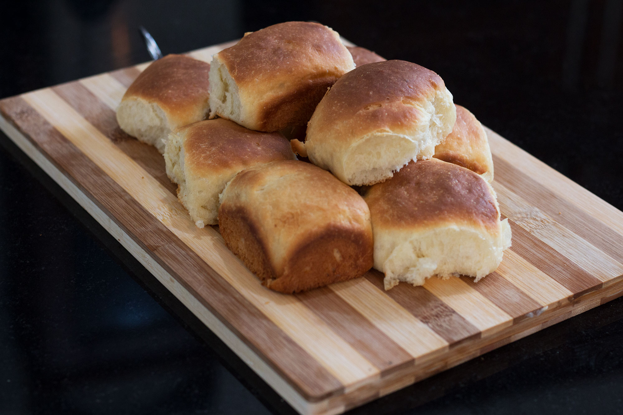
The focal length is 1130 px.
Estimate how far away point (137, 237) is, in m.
0.569
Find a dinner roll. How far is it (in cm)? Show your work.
Pixel: (378, 121)
Edge pixels: (301, 155), (446, 89)
Size in pixels = sqrt((446 - 301)^2 + (155 - 89)^2) = 159 px
Actual size ≈ 7.8 cm
Distance from the camera = focal length * actual size / size in pixels = 1130 * 7.8 / 159 = 55.4 cm
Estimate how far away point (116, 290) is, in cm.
55.9
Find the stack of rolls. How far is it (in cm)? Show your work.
Pixel: (341, 153)
Edge pixels: (129, 87), (509, 230)
Size in pixels = sqrt((509 - 129)^2 + (230 - 87)^2) = 406 px
Actual size ≈ 20.0 cm
Distance from the camera = focal length * actual size / size in pixels = 1130 * 20.0 / 406 = 55.7 cm
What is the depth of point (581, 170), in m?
0.687
